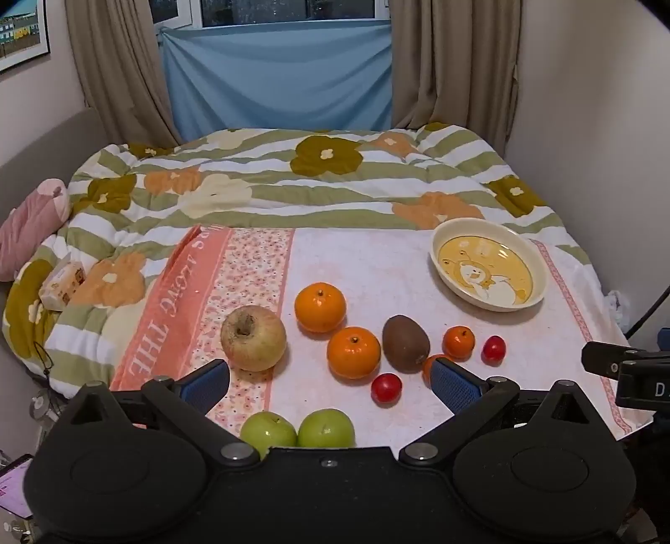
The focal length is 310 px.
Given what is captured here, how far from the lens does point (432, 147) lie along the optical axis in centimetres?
117.5

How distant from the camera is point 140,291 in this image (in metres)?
0.697

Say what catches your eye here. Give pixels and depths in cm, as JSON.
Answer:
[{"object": "dull yellow-brown apple", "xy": [253, 338], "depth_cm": 30.9}, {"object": "red cherry tomato", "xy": [385, 388], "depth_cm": 30.4}, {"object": "fuzzy brown kiwi", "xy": [405, 342], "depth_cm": 33.0}]

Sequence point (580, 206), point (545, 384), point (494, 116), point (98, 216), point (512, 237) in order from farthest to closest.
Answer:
point (494, 116) → point (580, 206) → point (98, 216) → point (512, 237) → point (545, 384)

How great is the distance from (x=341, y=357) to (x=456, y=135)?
3.886 feet

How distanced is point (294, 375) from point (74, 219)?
98.1cm

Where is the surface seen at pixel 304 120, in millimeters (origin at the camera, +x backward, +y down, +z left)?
(-1456, -884, 131)

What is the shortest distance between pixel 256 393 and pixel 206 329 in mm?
116

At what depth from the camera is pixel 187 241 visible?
485 millimetres

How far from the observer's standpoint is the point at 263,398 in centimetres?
32.2

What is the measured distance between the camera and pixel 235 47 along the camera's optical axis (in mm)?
1135

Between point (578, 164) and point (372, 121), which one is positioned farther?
point (372, 121)

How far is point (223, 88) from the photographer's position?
50.74 inches

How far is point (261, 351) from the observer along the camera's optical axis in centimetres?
30.7

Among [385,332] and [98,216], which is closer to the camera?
[385,332]

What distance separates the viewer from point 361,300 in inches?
16.33

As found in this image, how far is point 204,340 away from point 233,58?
149.2 centimetres

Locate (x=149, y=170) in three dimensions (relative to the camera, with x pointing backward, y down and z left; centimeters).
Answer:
(-102.3, -47.6, 71.3)
